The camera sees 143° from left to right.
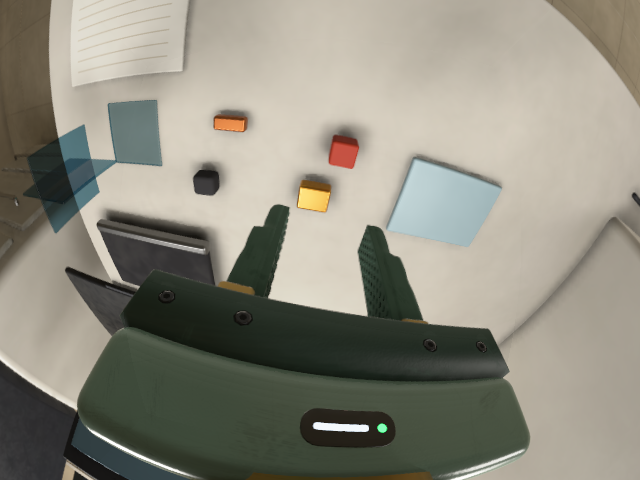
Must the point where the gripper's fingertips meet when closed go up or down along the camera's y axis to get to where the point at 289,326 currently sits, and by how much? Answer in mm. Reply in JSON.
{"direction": "down", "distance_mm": 27}

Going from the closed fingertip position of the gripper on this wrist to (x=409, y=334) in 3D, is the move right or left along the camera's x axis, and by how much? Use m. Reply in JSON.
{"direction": "right", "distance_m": 0.022}

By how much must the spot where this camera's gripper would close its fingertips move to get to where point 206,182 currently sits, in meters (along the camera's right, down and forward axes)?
(-0.130, -0.058, 0.110)

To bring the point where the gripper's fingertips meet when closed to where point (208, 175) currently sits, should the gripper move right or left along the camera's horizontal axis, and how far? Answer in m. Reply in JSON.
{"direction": "left", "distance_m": 0.128}

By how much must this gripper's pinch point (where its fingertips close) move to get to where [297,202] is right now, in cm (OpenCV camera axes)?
(-2.8, -3.5, 12.8)

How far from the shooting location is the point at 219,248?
1.169ft

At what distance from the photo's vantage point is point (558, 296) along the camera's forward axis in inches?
14.74

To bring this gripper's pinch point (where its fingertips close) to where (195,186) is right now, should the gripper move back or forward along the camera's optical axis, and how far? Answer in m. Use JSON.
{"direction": "forward", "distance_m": 0.114}

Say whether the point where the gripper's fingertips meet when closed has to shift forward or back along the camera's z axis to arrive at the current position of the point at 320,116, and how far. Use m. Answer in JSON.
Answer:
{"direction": "forward", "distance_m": 0.082}

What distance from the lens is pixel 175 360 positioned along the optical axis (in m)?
0.042

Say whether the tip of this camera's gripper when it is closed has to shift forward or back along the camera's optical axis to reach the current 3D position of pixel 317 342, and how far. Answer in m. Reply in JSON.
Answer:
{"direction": "back", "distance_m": 0.096}

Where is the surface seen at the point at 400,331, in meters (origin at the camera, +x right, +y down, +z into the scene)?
(0.022, 0.025, 0.065)

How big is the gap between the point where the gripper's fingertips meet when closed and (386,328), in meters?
0.094

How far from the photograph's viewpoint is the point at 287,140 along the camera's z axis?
252 millimetres

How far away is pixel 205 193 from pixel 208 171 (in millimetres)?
26

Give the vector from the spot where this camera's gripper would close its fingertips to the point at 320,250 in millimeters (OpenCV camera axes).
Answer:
(-2, 20, 194)

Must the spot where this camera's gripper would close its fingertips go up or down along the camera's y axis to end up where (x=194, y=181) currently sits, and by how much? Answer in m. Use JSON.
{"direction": "up", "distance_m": 0.060}

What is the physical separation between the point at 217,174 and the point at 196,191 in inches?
1.26

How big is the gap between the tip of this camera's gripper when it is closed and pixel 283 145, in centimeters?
14.6

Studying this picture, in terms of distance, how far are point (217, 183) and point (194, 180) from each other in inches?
1.10
